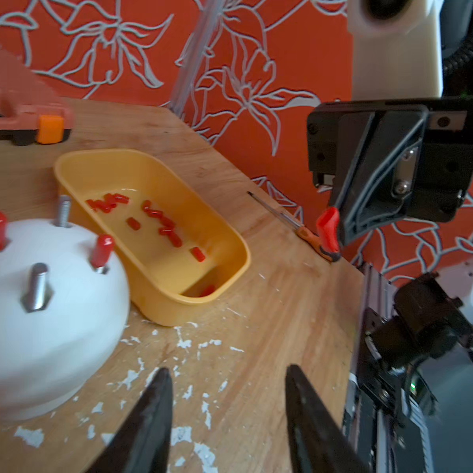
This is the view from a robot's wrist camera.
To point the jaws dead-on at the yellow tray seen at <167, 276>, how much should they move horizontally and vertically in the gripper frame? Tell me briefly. Move 0.076 m left and 0.120 m down.
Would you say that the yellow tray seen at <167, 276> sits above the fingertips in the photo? Yes.
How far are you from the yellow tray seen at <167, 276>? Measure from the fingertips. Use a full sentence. Distance from the claw tips to the yellow tray seen at <167, 276> is estimated at 0.262 m.
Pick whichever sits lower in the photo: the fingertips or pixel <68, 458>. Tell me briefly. Pixel <68, 458> is lower in the photo.
